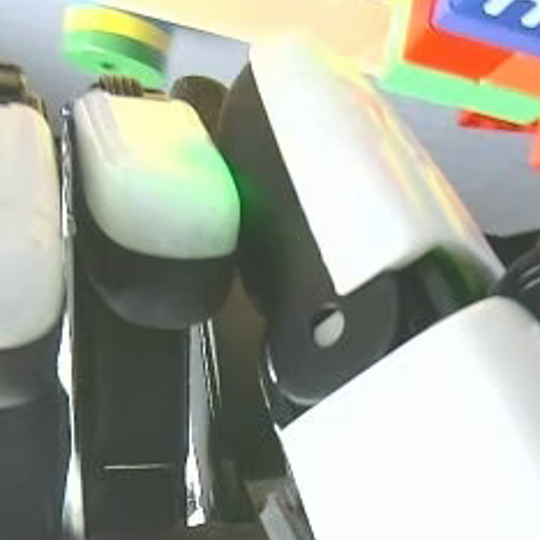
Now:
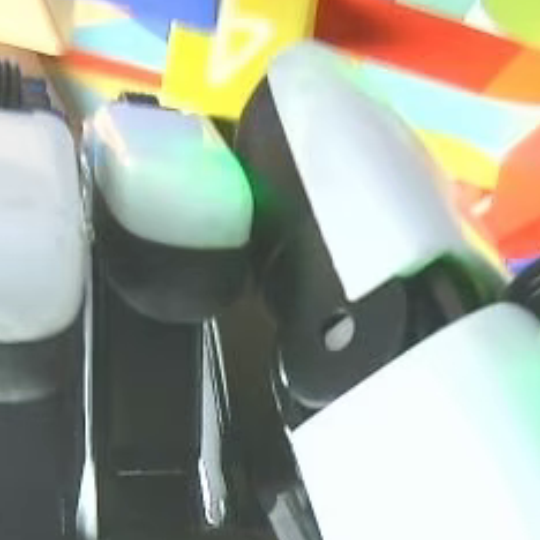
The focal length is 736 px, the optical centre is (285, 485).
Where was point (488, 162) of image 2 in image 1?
out of view
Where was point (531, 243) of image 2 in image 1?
out of view
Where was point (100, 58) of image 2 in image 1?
out of view
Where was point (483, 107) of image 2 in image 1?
out of view
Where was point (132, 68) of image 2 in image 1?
out of view
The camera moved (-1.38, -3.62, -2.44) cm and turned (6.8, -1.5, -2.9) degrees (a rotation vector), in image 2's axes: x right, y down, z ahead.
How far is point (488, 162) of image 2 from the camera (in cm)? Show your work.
In image 1: out of view, so can't triangulate
Estimated depth ≈ 22.7 cm
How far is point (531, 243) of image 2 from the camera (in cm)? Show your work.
In image 1: out of view, so can't triangulate
Estimated depth ≈ 20.5 cm
